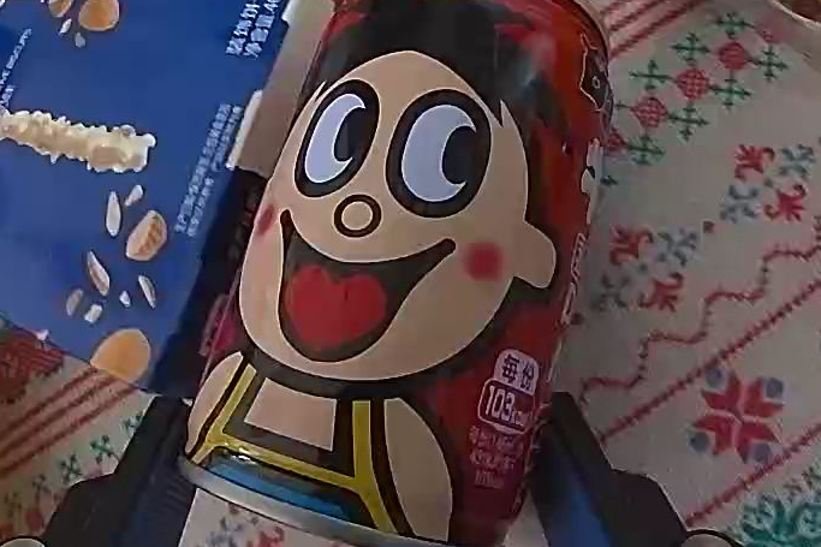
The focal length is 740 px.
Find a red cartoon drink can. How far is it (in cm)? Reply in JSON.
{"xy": [375, 384], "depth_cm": 9.0}
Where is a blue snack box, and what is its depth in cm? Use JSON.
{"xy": [61, 144], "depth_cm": 16.0}
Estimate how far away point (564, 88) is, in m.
0.104
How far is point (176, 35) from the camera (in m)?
0.156
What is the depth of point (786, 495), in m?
0.104
